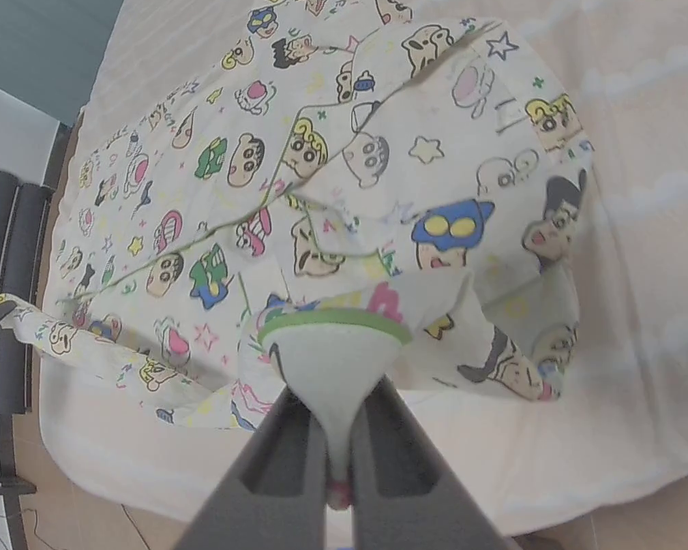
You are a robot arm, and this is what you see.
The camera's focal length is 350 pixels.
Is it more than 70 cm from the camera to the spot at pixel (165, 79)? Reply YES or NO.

NO

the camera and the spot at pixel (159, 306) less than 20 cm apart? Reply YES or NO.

NO

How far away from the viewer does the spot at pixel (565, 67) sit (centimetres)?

18.8 cm

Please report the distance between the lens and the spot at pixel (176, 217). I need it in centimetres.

34.4 cm

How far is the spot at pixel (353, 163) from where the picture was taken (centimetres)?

26.0 cm

